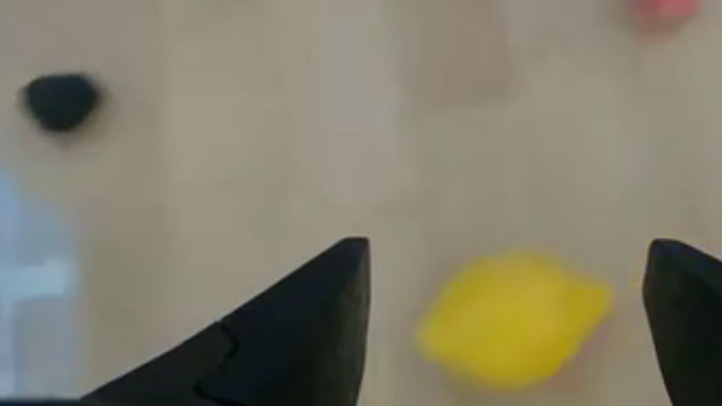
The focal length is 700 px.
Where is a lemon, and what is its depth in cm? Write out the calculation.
Pixel: (514, 321)
Endpoints: (467, 380), (556, 259)
Apparent span = √((556 - 467)² + (380 - 259)²) = 150 px
Physical span ≈ 4.7 cm
Depth = focal length · physical span / apparent span = 700 · 4.7 / 150 = 21.9 cm
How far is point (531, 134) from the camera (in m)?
0.27
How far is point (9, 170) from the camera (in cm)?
27.2
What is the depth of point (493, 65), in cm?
27.9
